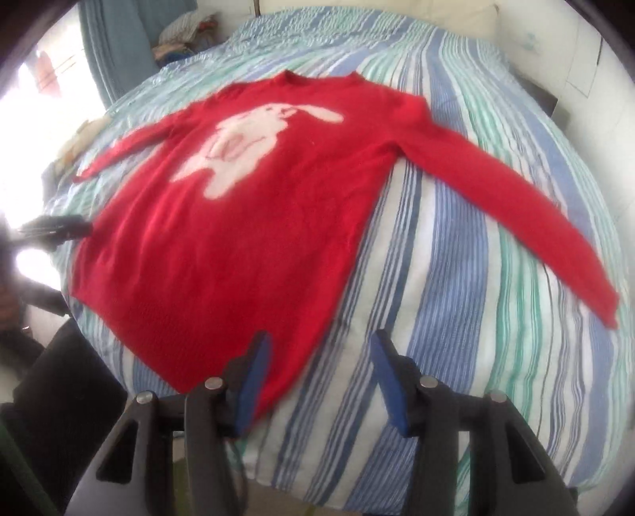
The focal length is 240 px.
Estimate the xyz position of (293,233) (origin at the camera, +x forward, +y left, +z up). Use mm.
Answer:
(184, 20, 29)

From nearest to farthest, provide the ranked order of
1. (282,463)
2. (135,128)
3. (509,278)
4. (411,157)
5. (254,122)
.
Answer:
(282,463), (509,278), (411,157), (254,122), (135,128)

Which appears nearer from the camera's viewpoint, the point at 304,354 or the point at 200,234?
the point at 304,354

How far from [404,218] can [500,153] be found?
0.682 ft

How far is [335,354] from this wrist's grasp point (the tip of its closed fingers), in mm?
26

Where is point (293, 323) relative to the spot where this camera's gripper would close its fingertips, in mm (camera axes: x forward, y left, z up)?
(27, 18, 3)

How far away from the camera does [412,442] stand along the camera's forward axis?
119 mm

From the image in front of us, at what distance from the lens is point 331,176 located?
0.680 feet

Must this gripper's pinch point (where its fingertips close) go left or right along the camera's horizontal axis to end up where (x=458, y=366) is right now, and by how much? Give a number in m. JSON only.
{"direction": "right", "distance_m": 0.090}

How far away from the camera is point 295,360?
5.74 inches

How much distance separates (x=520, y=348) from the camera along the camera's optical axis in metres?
0.13

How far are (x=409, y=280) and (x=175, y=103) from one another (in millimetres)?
607

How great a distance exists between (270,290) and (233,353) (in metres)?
0.05

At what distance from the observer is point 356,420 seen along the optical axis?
130mm

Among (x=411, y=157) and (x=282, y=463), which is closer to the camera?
(x=282, y=463)

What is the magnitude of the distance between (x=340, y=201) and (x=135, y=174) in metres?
0.30

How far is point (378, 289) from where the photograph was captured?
0.16 metres

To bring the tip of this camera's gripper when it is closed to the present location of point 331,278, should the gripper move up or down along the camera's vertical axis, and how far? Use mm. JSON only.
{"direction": "up", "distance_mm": 32}

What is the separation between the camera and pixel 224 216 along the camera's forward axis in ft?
0.63

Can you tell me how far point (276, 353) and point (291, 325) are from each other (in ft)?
0.07

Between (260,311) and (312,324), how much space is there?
36 millimetres

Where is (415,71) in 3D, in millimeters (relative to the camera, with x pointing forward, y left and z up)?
(355, -202, 422)

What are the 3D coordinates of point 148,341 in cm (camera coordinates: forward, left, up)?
(15.0, 13.3, -5.4)

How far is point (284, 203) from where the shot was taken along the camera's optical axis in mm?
196

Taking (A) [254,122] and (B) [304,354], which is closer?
(B) [304,354]

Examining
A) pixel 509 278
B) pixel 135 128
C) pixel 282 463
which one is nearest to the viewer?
pixel 282 463

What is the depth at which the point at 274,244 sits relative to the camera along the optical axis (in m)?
0.18
